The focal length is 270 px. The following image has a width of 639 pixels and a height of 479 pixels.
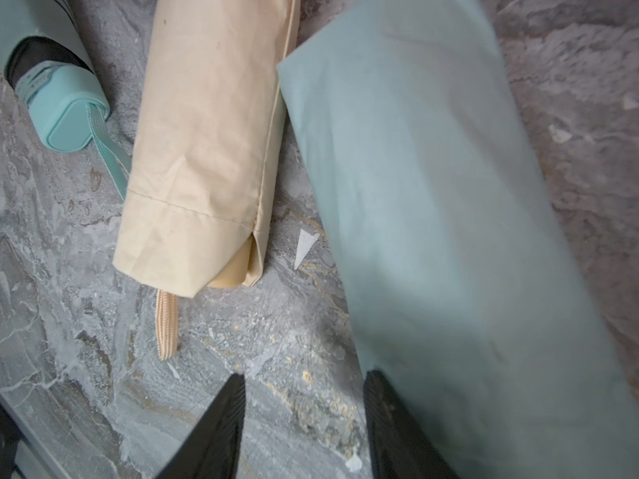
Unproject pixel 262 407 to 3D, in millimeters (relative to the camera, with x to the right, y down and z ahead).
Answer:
(-30, 82, 140)

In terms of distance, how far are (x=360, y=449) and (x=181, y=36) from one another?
180 mm

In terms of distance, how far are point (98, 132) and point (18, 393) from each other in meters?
0.231

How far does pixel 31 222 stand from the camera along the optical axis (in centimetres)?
21.6

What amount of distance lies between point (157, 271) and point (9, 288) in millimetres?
244

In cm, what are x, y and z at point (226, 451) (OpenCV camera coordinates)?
(-2.6, 5.5, 7.4)

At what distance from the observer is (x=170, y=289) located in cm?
10.7

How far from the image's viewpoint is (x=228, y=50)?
10.0 centimetres

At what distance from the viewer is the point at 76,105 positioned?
16.3cm

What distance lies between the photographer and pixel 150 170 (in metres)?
0.107

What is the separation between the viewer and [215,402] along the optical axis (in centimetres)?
7.8

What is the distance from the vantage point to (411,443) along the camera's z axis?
6.5 centimetres

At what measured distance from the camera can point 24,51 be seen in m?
0.159

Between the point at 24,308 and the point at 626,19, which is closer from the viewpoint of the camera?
the point at 626,19

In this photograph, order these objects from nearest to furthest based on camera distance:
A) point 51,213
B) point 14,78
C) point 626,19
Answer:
point 626,19, point 14,78, point 51,213

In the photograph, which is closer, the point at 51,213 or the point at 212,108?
the point at 212,108

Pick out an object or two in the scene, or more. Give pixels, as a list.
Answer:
- mint sleeve (457, 248)
